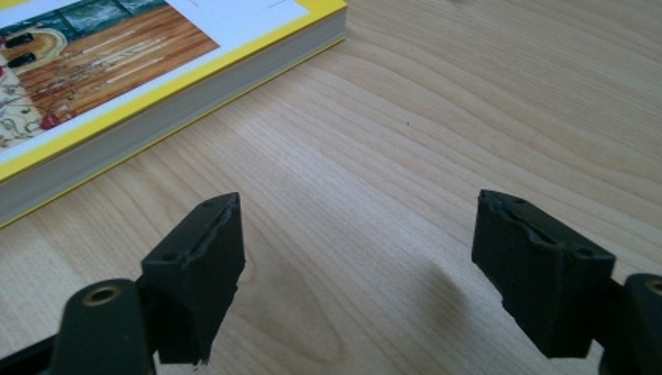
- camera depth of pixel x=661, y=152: 5.7 inches.
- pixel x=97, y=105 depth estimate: 5.2 inches.
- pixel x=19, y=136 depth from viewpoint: 4.9 inches.
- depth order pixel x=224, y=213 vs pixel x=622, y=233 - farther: Pixel x=622, y=233.
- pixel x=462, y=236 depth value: 4.8 inches.
